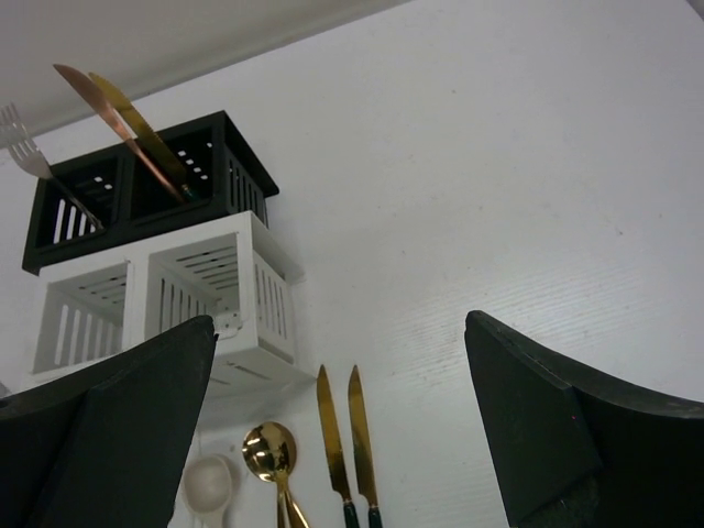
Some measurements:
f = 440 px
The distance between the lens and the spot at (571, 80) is 46 cm.
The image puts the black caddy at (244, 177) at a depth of 41 cm.
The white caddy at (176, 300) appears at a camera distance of 36 cm.
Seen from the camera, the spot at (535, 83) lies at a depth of 47 cm.
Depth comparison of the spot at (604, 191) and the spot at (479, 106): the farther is the spot at (479, 106).
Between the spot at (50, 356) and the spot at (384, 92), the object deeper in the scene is the spot at (384, 92).
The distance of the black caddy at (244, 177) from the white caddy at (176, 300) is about 13 cm.
